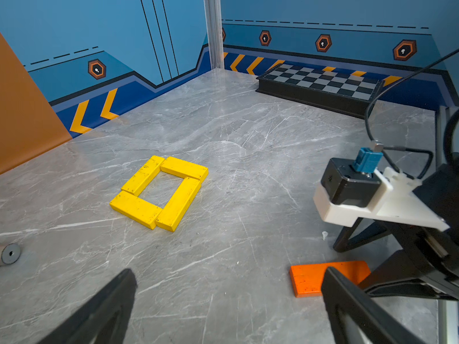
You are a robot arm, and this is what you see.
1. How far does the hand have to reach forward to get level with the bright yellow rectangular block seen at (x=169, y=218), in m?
0.164
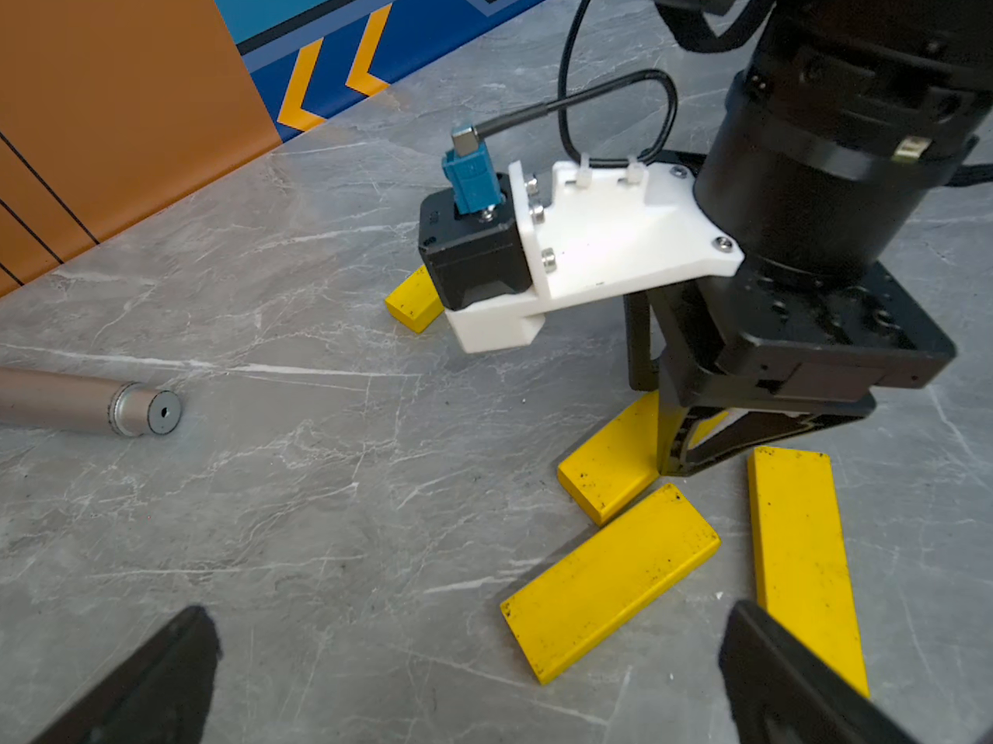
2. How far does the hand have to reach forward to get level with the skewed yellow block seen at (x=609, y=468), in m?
0.127
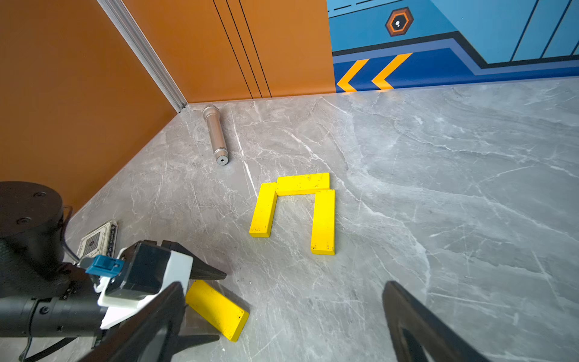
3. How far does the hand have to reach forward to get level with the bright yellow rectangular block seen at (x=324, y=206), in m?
0.185
